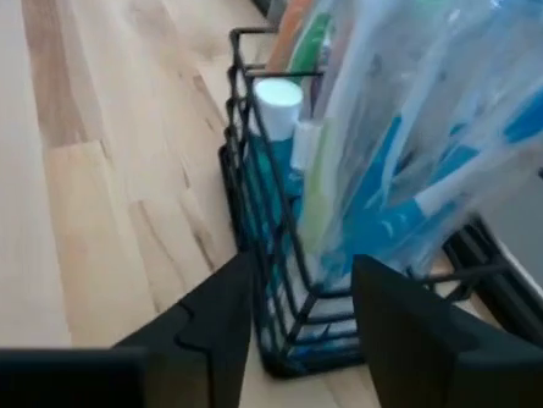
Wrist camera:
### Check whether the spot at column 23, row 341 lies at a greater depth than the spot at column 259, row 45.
No

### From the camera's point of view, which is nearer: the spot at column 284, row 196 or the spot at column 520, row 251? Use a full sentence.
Looking at the spot at column 284, row 196 and the spot at column 520, row 251, the camera sits closer to the spot at column 284, row 196.

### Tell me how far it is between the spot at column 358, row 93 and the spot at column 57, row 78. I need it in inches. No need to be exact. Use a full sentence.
The spot at column 358, row 93 and the spot at column 57, row 78 sit about 11 inches from each other.

